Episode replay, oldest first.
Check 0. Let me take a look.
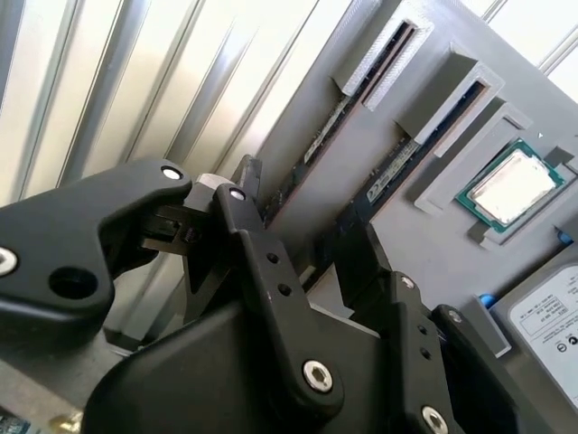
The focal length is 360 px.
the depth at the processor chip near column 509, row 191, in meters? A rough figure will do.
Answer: I'd estimate 0.17 m.
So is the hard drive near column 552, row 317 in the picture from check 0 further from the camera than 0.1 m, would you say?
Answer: Yes.
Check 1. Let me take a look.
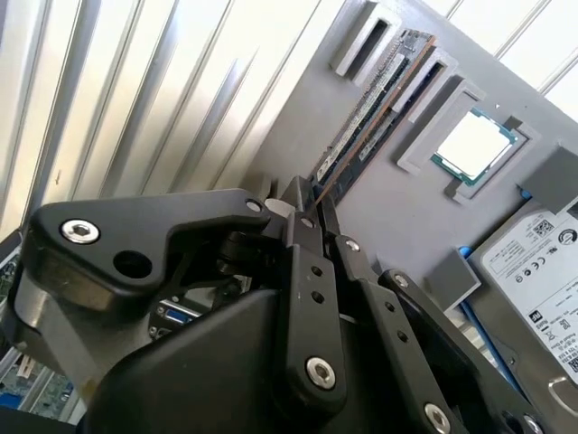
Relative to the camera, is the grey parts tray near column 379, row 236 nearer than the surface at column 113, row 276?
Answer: No.
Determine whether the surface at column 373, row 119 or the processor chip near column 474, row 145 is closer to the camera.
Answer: Closer: the surface at column 373, row 119
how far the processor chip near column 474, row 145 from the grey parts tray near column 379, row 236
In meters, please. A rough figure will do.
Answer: Close to 0.09 m.
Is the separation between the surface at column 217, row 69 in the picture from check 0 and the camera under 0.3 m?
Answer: Yes.
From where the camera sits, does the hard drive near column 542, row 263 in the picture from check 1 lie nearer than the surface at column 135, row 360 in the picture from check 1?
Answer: No.
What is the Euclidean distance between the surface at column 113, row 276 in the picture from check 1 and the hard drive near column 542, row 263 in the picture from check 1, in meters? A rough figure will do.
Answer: The distance is about 0.24 m.
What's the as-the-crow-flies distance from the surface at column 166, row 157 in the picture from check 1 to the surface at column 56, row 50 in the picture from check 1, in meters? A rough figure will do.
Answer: It comes to 0.08 m.
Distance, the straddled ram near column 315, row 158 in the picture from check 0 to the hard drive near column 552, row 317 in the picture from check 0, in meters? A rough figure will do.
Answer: Roughly 0.16 m in a straight line.
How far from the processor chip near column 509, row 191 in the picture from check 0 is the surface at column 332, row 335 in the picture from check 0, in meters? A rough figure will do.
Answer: Best guess: 0.13 m.
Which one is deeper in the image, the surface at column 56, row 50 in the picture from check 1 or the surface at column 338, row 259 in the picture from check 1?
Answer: It would be the surface at column 56, row 50 in the picture from check 1.
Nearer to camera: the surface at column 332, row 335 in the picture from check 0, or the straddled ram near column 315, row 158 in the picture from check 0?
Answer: The surface at column 332, row 335 in the picture from check 0, by the look of it.
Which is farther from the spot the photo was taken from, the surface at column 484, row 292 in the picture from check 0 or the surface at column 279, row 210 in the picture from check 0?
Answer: The surface at column 484, row 292 in the picture from check 0, I'd say.
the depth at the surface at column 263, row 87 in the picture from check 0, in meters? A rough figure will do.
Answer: About 0.16 m from the camera.
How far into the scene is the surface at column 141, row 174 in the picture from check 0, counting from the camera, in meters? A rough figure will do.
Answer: 0.09 m from the camera.
